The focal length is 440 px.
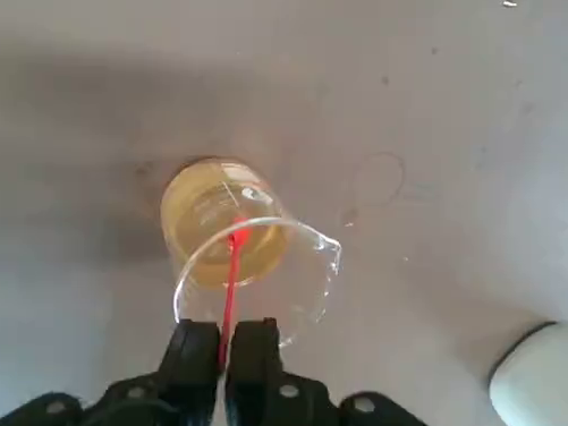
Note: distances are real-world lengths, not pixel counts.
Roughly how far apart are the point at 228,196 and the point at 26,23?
0.424 ft

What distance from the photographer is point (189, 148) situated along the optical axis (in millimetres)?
257

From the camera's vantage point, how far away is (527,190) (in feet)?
1.206

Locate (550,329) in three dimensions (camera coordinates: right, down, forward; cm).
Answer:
(26.8, 11.7, 45.9)

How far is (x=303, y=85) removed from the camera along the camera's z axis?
0.263 m

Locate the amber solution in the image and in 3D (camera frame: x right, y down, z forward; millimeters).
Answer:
(213, 224), at (-32, 5, 199)

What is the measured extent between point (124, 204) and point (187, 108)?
6.9cm

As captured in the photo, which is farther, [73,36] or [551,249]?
[551,249]

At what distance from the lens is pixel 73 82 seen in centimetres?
22.0

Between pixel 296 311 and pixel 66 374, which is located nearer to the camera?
pixel 296 311

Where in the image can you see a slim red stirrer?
[231,286]

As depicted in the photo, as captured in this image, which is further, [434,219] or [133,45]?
[434,219]

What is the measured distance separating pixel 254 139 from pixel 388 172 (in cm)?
10.3

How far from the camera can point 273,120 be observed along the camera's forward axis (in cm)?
26.7

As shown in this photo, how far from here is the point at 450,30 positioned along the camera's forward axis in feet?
0.919

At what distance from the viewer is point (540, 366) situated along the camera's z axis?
434 mm

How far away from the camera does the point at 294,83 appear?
10.27 inches

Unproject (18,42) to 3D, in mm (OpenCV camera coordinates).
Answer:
(-130, -84, 204)

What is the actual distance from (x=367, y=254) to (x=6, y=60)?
0.265 meters
